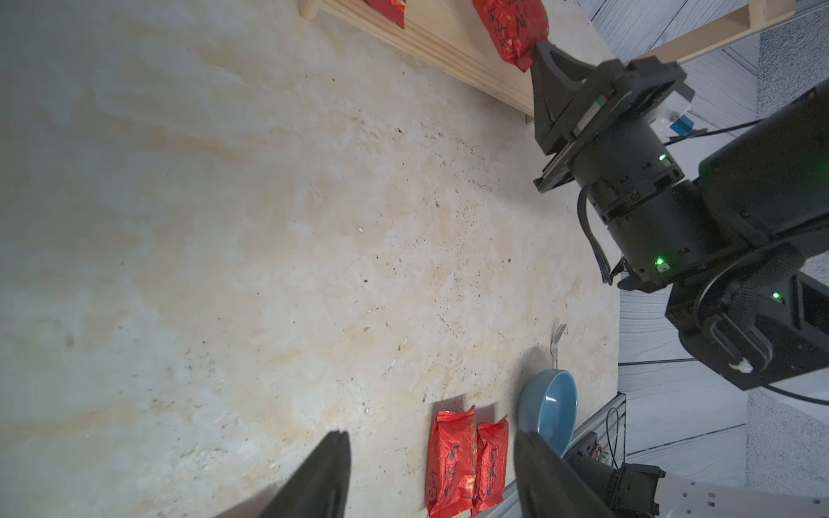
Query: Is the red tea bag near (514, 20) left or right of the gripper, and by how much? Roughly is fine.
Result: right 7 cm
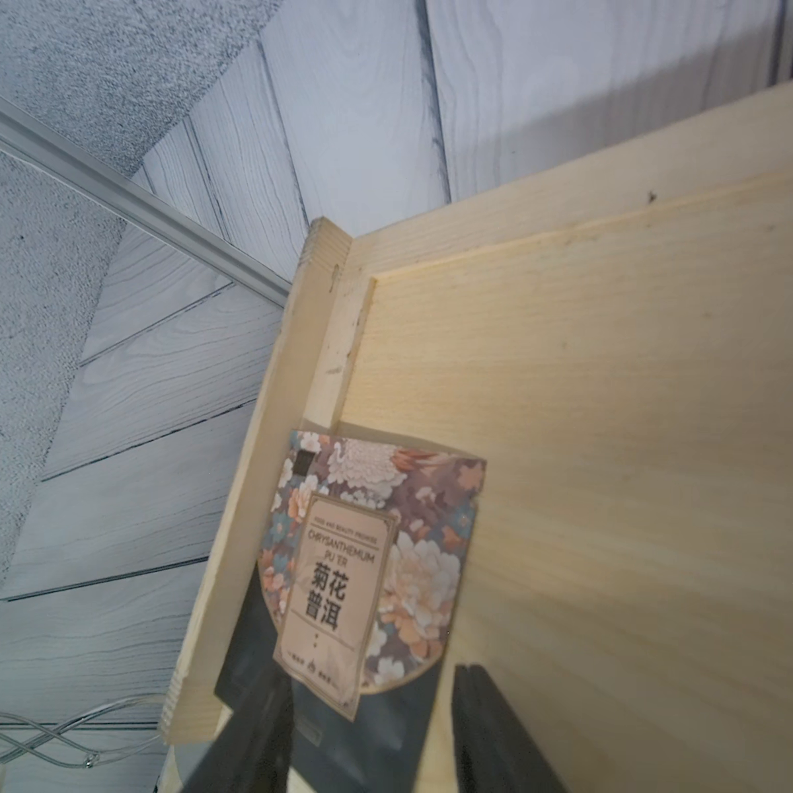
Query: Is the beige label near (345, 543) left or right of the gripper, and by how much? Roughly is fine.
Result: left 1 cm
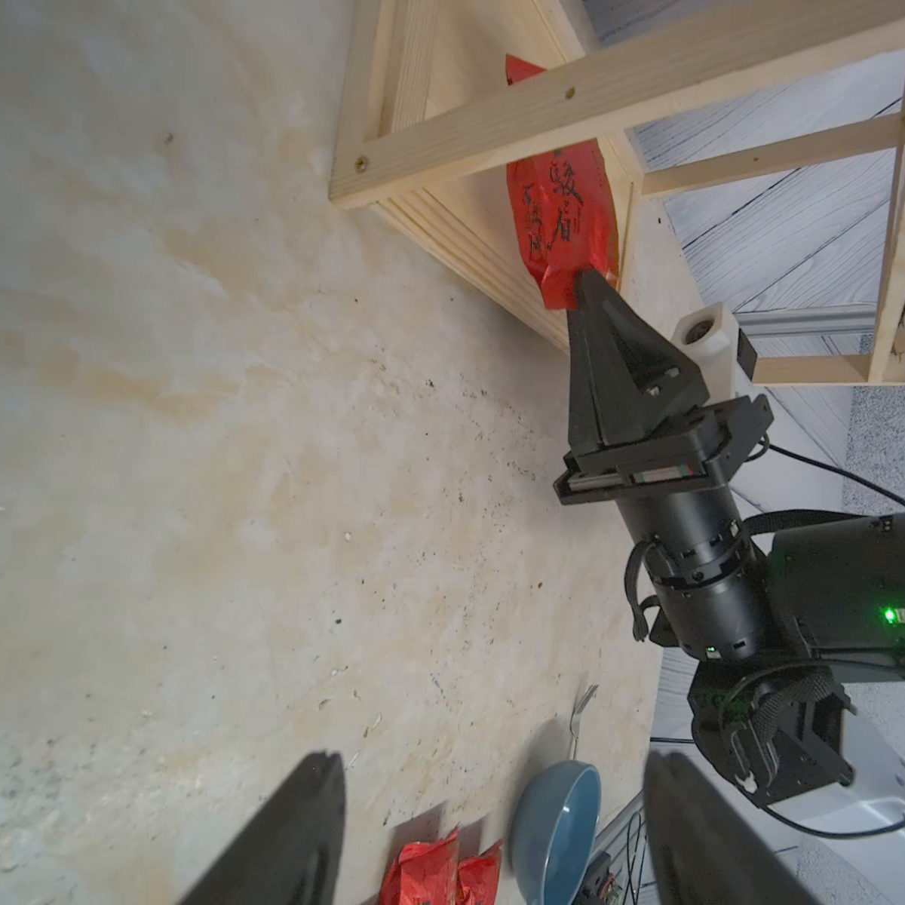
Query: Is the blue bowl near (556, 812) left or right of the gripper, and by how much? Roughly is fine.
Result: right 6 cm
